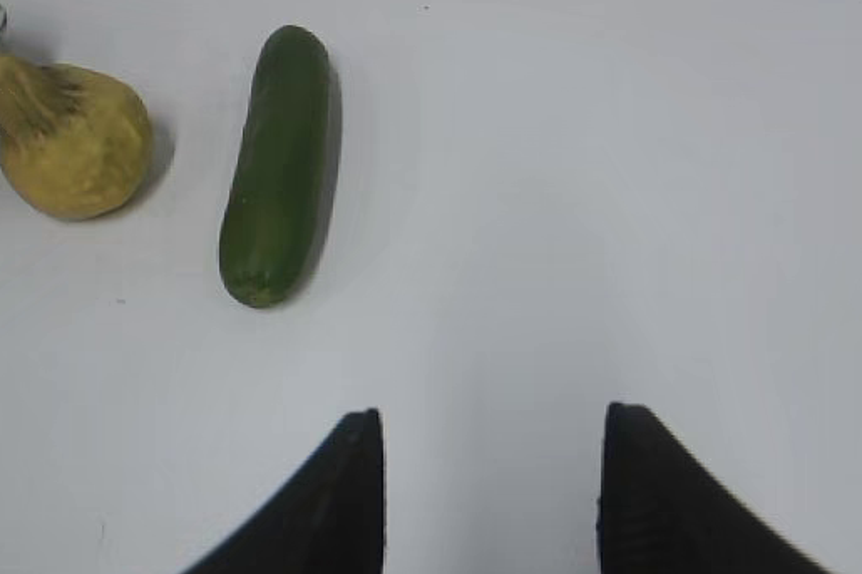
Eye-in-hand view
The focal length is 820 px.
Question: With the camera turned upside down around its lens axis, which side of the cucumber would the yellow pear be on, left or right?
A) right
B) left
Answer: A

Question: Measuring the cucumber's sideways offset from the gripper along the camera's left-to-right axis, is it positive or negative?
A) positive
B) negative
Answer: B

Question: Stitching this image onto the left end of a panorama, would the yellow pear sit nearer the stitch line than the far edge?
A) yes
B) no
Answer: B

